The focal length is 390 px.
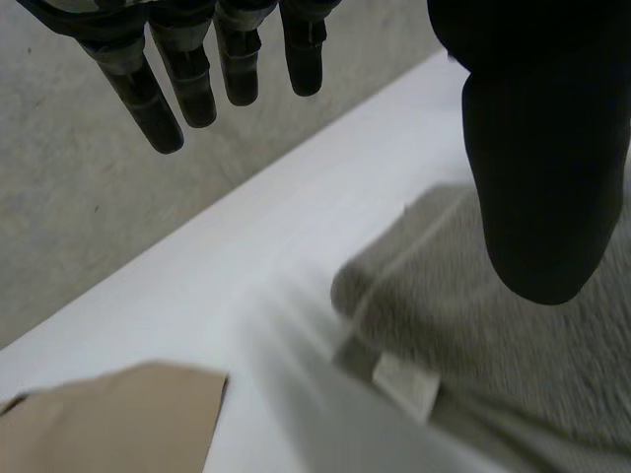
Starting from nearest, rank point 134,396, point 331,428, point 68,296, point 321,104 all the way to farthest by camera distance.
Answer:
point 331,428
point 134,396
point 68,296
point 321,104

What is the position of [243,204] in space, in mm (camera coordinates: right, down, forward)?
(-116, -56, 613)

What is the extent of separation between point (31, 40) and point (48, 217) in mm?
239

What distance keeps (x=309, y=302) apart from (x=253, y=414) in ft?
0.344

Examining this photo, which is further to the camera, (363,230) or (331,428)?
(363,230)

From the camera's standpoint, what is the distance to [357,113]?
0.719 m

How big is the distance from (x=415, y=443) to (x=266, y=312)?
182mm

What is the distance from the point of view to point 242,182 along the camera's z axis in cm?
70.0

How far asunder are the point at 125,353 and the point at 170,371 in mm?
104

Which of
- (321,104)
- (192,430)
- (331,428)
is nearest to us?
(331,428)

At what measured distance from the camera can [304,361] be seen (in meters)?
0.287

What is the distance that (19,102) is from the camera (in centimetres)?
51.0

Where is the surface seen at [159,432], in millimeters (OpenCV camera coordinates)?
(-119, 146, 291)

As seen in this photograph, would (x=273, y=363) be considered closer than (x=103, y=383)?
Yes

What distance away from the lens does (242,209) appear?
0.595 m

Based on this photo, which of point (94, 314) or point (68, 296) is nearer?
point (94, 314)

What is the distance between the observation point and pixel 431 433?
20.8 centimetres

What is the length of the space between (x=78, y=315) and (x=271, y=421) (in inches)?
17.40

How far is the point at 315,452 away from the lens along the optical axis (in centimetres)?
22.7

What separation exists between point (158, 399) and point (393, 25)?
0.750 meters

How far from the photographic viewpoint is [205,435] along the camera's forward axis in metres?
0.271

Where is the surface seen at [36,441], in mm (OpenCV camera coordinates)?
(-248, 179, 340)

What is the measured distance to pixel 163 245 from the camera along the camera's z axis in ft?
2.065
